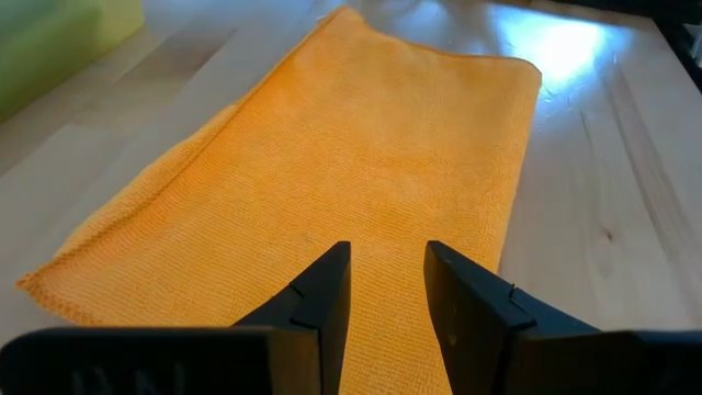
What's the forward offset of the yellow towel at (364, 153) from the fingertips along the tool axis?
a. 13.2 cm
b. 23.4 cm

a. 13.2 cm

